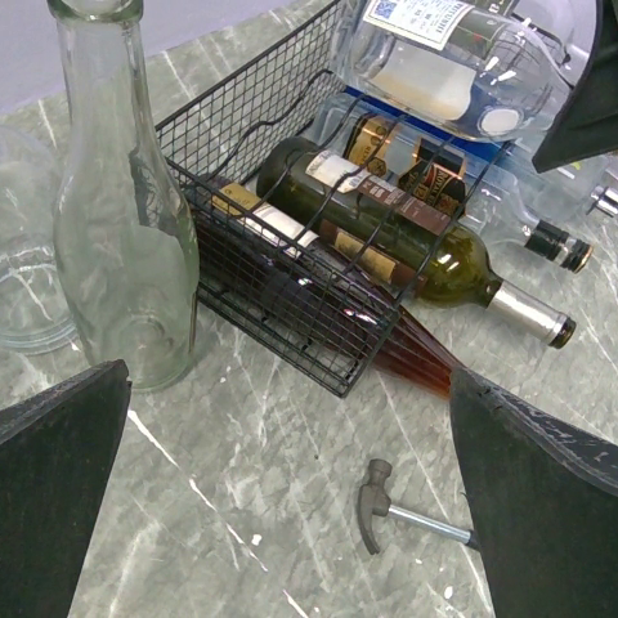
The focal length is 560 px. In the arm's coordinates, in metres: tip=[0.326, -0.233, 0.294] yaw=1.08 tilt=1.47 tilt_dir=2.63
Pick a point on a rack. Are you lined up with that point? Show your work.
Rack: at (325, 328)
Where the gripper would land if it went straight down: (225, 557)
Offset right in the picture ≈ 0.059 m
Offset up in the picture ≈ 0.157 m
Picture right, in the arm's axes = (cos(yaw), sin(yaw)) = (cos(1.08), sin(1.08)) = (0.471, 0.882)
Picture up, in the arm's axes = (-sin(yaw), cos(yaw)) = (-0.882, 0.471)
Move = offset right · picture right + offset up · picture up = 0.059 · (0.471, 0.882) + 0.157 · (-0.882, 0.471) = (-0.111, 0.126) m
Goal = tip + move = (0.326, -0.233) + (-0.111, 0.126) = (0.215, -0.107) m
Length of the move = √((-0.111)² + 0.126²) = 0.168 m
Lined up (within 0.02 m)? 0.168 ≥ 0.02, so no
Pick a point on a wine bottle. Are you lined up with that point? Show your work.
Wine bottle: at (366, 209)
Where the gripper would land if it went straight down: (225, 557)
Offset right in the picture ≈ 0.086 m
Offset up in the picture ≈ 0.256 m
Picture right, in the arm's axes = (cos(yaw), sin(yaw)) = (cos(1.08), sin(1.08)) = (0.471, 0.882)
Picture up, in the arm's axes = (-sin(yaw), cos(yaw)) = (-0.882, 0.471)
Move = offset right · picture right + offset up · picture up = 0.086 · (0.471, 0.882) + 0.256 · (-0.882, 0.471) = (-0.185, 0.196) m
Goal = tip + move = (0.326, -0.233) + (-0.185, 0.196) = (0.141, -0.037) m
Length of the move = √((-0.185)² + 0.196²) = 0.270 m
Lined up (within 0.02 m)? 0.270 ≥ 0.02, so no
